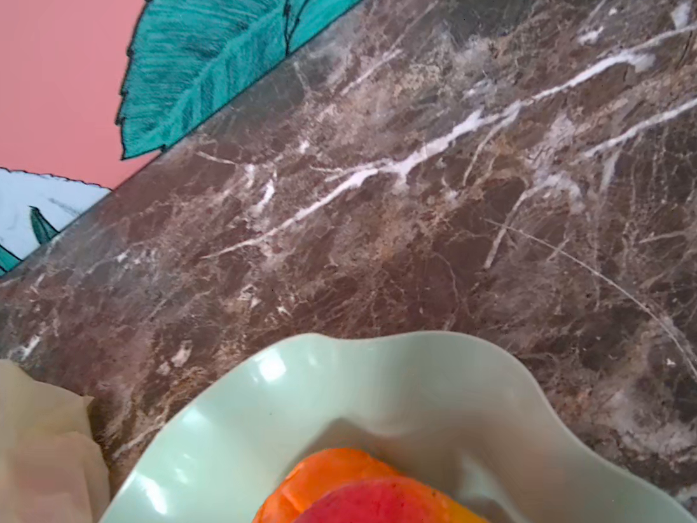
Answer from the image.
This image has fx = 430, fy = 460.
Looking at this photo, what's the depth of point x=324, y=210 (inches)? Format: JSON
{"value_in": 10.7}
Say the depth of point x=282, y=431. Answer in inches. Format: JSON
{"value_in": 6.5}
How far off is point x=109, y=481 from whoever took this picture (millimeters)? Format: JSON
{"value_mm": 278}
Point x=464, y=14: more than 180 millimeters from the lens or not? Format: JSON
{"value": true}
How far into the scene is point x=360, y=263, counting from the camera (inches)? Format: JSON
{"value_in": 9.5}
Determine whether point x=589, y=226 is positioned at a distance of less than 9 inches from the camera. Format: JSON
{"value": true}
